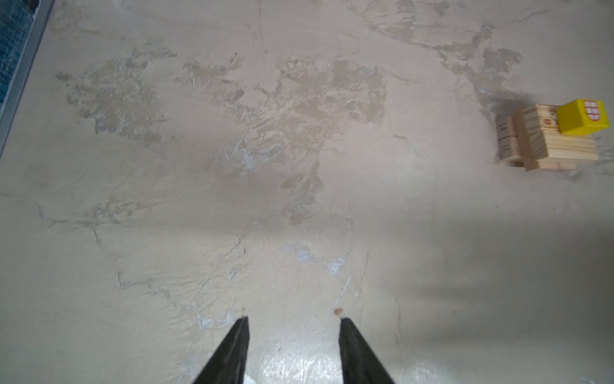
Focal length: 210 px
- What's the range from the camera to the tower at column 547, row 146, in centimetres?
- 22.9 cm
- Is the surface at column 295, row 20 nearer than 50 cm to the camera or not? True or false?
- true
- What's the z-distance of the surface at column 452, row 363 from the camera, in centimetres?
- 21.7 cm
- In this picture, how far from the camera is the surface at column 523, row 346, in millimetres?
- 226 mm
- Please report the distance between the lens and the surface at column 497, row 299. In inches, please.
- 9.2 in
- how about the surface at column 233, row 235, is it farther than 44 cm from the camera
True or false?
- false
